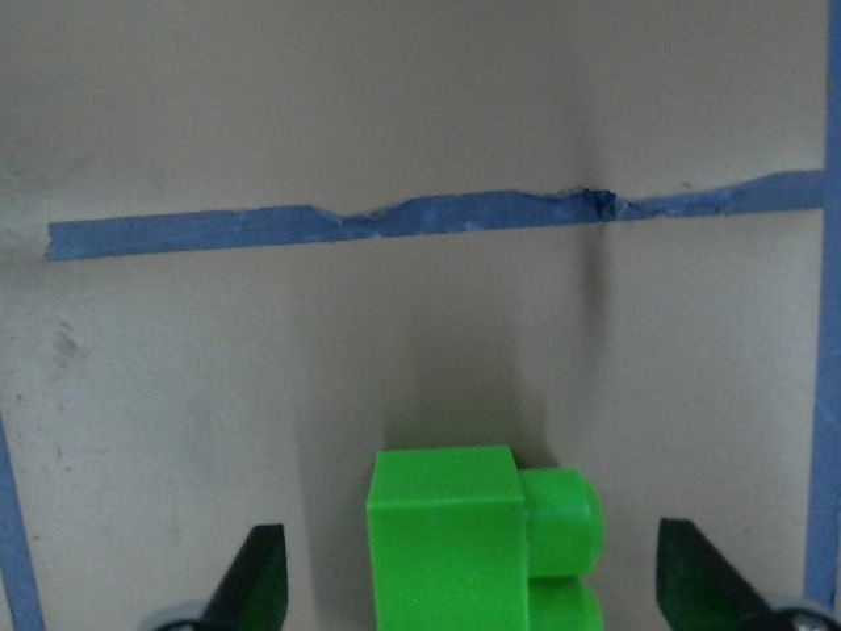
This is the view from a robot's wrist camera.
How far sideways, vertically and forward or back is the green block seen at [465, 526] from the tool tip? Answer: left by 0.002 metres, up by 0.009 metres and back by 0.014 metres
